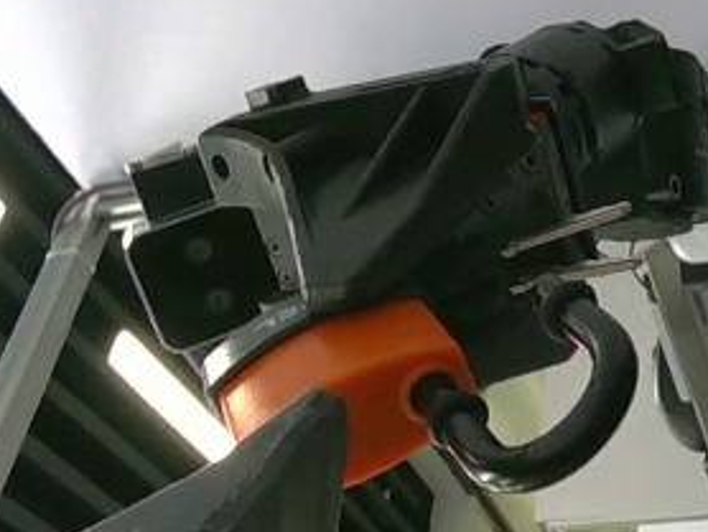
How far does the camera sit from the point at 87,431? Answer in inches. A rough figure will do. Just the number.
98

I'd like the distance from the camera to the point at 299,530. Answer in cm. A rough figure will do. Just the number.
9

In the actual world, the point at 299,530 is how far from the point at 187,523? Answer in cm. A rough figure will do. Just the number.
1

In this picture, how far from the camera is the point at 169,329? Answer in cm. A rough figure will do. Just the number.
33

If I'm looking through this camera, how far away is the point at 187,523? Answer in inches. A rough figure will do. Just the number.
4

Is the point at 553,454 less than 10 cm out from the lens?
nope

